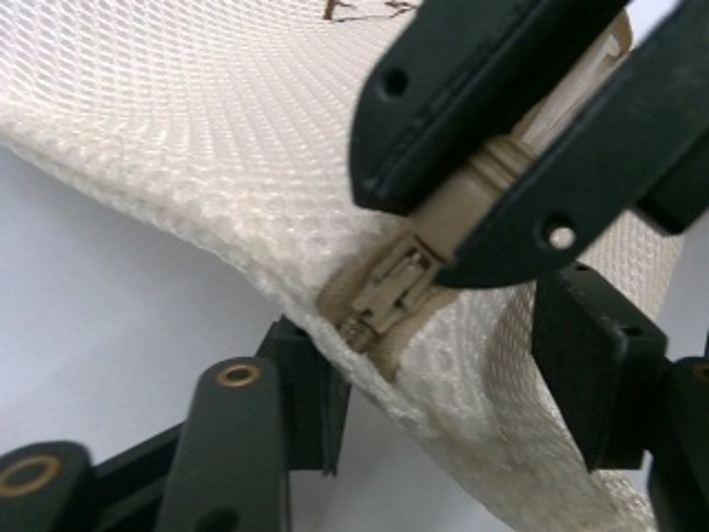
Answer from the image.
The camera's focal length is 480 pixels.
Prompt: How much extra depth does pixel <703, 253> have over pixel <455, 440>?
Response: The depth gap between pixel <455, 440> and the farther pixel <703, 253> is 14.1 cm.

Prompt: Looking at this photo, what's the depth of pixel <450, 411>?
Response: Pixel <450, 411> is at a depth of 6.9 cm.

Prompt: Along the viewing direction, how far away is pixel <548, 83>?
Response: Seen from the camera, pixel <548, 83> lies at a depth of 5.4 cm.

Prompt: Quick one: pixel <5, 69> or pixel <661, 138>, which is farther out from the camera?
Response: In terms of distance to the camera, between pixel <661, 138> and pixel <5, 69> the larger belongs to pixel <5, 69>.

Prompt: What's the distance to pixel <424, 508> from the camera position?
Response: The camera's distance to pixel <424, 508> comes out to 11.3 cm.

